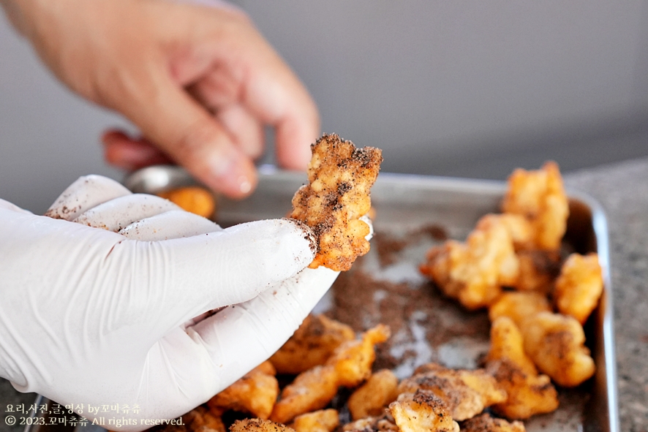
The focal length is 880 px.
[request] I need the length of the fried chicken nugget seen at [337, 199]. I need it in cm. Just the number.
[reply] 4.6
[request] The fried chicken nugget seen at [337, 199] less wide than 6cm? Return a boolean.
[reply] true
